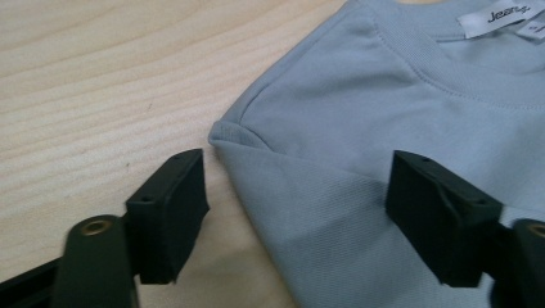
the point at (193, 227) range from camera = 8 centimetres
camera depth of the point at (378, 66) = 12 centimetres
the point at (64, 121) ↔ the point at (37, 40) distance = 5 centimetres
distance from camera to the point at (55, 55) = 12 centimetres
